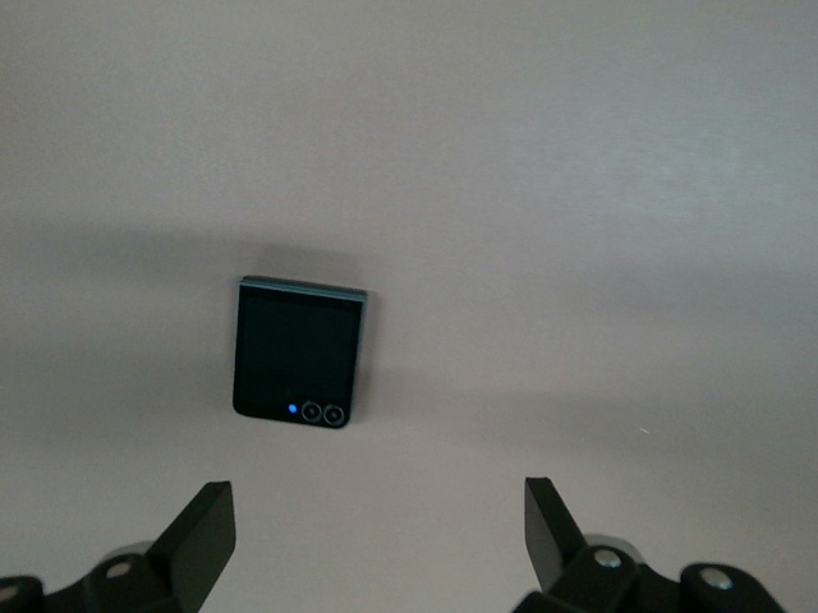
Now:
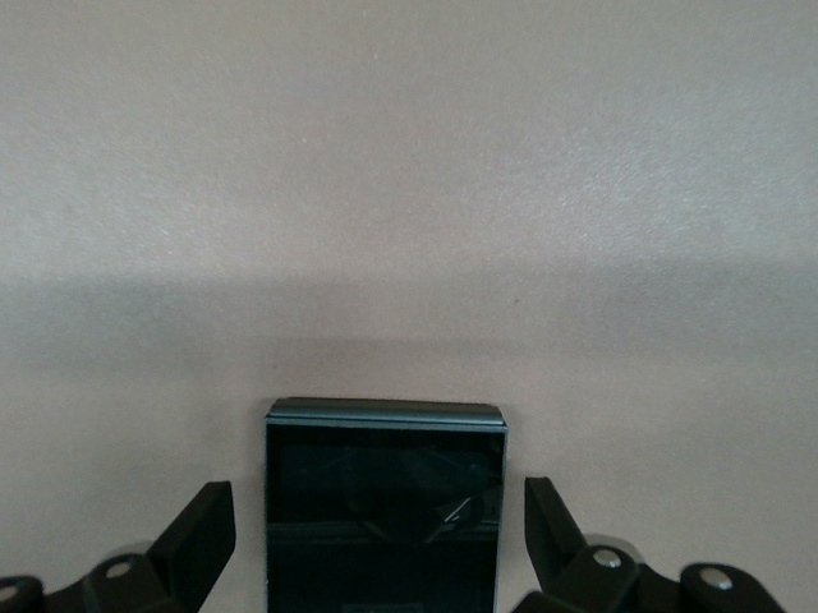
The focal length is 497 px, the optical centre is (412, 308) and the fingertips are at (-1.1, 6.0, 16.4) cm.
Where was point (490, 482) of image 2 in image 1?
[353, 329]
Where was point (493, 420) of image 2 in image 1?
[360, 295]
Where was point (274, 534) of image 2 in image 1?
[240, 350]
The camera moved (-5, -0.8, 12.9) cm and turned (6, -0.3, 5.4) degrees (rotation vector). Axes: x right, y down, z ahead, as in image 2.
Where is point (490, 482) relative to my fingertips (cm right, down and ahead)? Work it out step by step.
Same point in image 1: (353, 329)
Lens distortion: small
Corrected for the turn = (353, 329) rotated by (-6, 0.3, -5.4) degrees = (360, 387)
Shift in x = 360 - 490 = -130 px
Pixels from centre = 360 - 412 = -52 px
Depth = (focal length * move right - pixels from centre * move ahead) / shift = (497 * (-5) - (-52) * 12.9) / (-130) = (-2485 - (-670.8)) / (-130) = -1814.2 / (-130) = 14.0 cm
Right of the camera = (x - centre x) * depth / focal length = (490 - 412) * 14.0 / 497 = 2.2 cm
Down from the camera = (y - centre y) * depth / focal length = (482 - 308) * 14.0 / 497 = 4.9 cm
Offset = (right, down, depth) - fingertips = (2.2, 4.9, 14.0) - (-1.1, 6.0, 16.4) = (3.3, -1.1, -2.4) cm
If I closed now, would that point be between the fingertips? maybe
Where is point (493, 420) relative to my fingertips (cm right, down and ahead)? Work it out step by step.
Same point in image 1: (360, 295)
Lens distortion: small
Corrected for the turn = (360, 295) rotated by (-6, 0.3, -5.4) degrees = (364, 352)
Shift in x = 364 - 493 = -129 px
Pixels from centre = 364 - 412 = -48 px
Depth = (focal length * move right - pixels from centre * move ahead) / shift = (497 * (-5) - (-48) * 12.9) / (-129) = (-2485 - (-619.2)) / (-129) = -1865.8 / (-129) = 14.5 cm
Right of the camera = (x - centre x) * depth / focal length = (493 - 412) * 14.5 / 497 = 2.4 cm
Down from the camera = (y - centre y) * depth / focal length = (420 - 308) * 14.5 / 497 = 3.3 cm
Offset = (right, down, depth) - fingertips = (2.4, 3.3, 14.5) - (-1.1, 6.0, 16.4) = (3.5, -2.7, -1.9) cm
If I closed now, would that point be between the fingertips? no
